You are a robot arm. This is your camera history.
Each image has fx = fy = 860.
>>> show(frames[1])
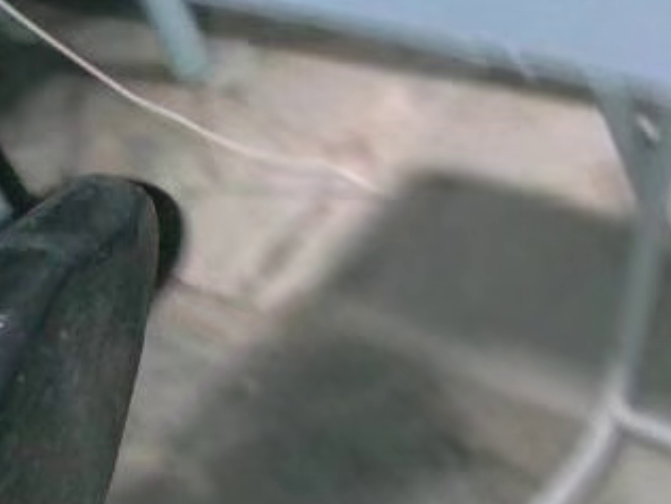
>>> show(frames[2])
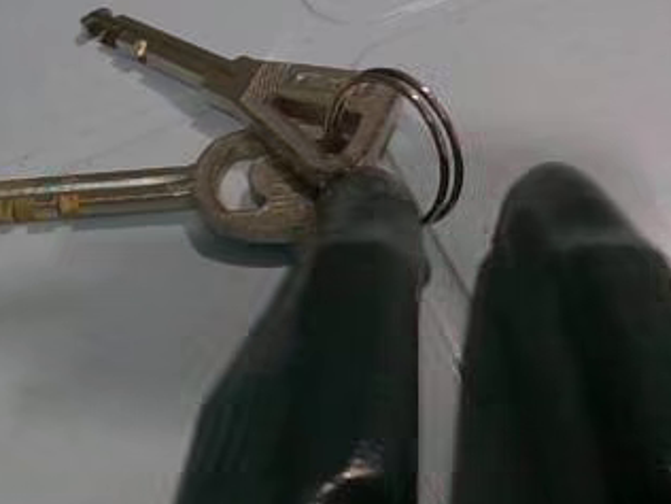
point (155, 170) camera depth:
0.117 m.
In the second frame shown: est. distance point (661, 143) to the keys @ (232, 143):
0.060 m.
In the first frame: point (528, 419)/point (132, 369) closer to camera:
Point (132, 369).
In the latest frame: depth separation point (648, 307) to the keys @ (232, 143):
0.039 m.
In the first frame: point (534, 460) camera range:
0.932 m.
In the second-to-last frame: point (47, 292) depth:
0.072 m.
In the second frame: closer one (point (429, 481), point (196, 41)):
Point (429, 481).
